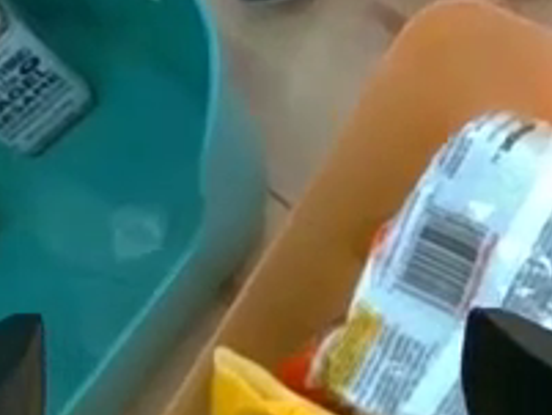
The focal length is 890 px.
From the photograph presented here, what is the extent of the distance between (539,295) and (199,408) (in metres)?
0.108

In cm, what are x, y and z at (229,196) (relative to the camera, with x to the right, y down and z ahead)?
(-1.5, -0.3, 27.6)

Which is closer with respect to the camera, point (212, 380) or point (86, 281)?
point (212, 380)

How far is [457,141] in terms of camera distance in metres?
0.287

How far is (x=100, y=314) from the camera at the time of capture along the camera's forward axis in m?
0.352

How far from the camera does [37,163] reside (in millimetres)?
379

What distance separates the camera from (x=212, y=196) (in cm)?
26.0

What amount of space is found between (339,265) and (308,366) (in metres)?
0.038

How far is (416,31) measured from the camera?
28.1 cm

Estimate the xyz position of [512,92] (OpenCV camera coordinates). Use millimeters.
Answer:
(74, -37, 293)

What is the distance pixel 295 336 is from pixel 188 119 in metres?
0.109

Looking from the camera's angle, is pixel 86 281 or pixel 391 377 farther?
pixel 86 281

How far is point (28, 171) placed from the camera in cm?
37.9

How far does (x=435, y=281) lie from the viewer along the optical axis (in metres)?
0.283

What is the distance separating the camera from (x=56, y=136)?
37.0 cm

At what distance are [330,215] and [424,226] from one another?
0.029 metres

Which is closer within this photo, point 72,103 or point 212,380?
point 212,380

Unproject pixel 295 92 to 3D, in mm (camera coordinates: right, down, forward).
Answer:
(7, -46, 359)

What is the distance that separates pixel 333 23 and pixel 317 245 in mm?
112

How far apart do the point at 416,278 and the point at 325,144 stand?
0.083 m

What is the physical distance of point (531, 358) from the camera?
0.304ft
